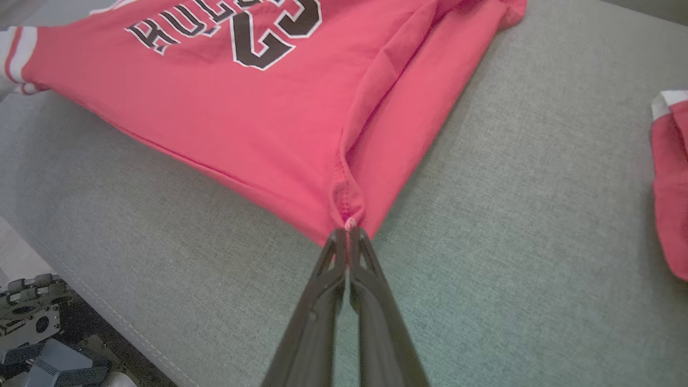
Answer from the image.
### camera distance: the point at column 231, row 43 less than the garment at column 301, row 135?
no

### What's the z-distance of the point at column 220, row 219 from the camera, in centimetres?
The camera is 18.7cm from the point at column 220, row 219.

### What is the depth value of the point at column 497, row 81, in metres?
It's 0.197m away.

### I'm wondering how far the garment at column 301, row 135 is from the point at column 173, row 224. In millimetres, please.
116mm

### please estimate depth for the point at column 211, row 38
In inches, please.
Around 8.5in.

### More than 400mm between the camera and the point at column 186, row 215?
no

